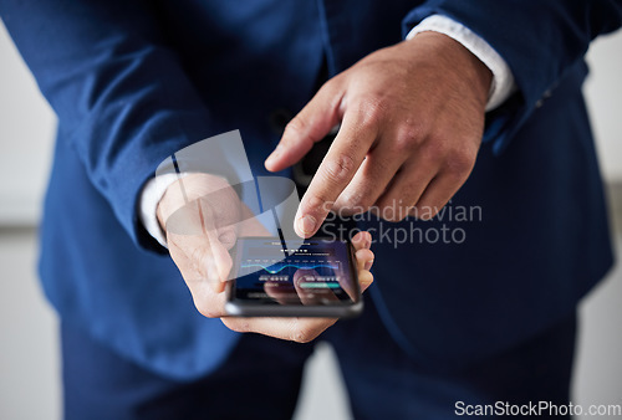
The distance from the camera to the white shirt cuff at x=478, y=51 is 51.4 centimeters.
Point x=477, y=269 has a depth from the camera of 65.5 centimeters.
The straight-line distance between the white shirt cuff at x=478, y=51 and the smartphone at x=294, y=278 is 19.5 centimeters.
Point x=176, y=228 lies at roughly 47.3 centimeters from the camera.
The depth of the smartphone is 43.1 centimeters.
Point x=544, y=261 is at a depth of 67.7 centimeters.
